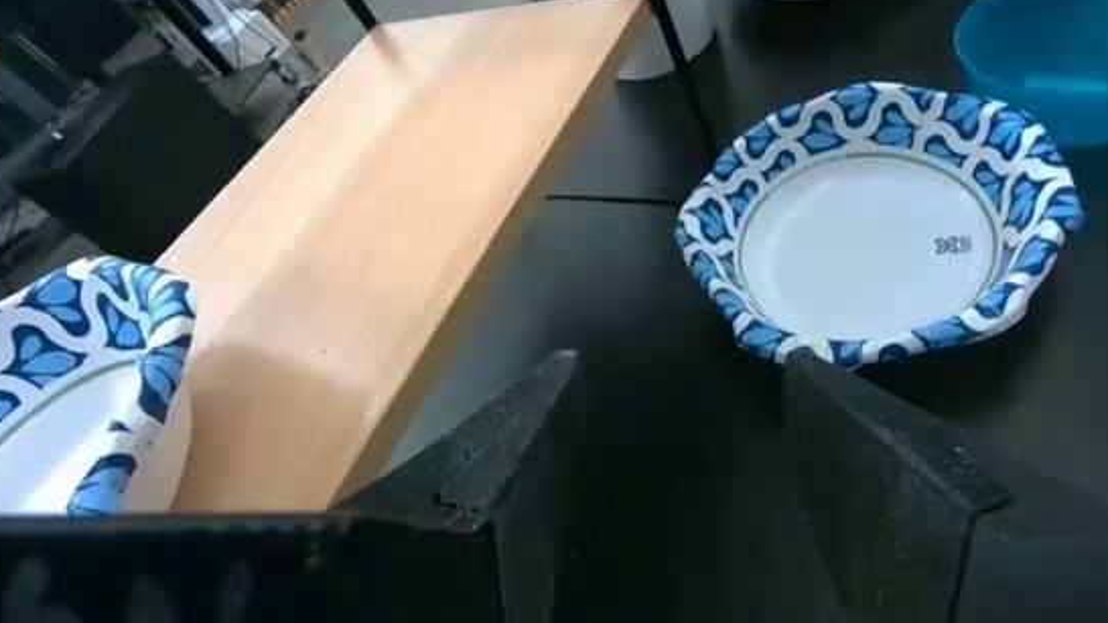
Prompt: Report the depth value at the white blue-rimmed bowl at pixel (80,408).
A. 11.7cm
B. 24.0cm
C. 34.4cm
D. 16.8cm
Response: B

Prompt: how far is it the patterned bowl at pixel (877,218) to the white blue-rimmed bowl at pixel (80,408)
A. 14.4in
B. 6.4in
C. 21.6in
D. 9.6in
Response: A

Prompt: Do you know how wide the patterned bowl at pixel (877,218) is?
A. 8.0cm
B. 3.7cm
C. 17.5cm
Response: C

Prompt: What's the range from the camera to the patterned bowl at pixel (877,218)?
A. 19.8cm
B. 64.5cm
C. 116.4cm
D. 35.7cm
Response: D

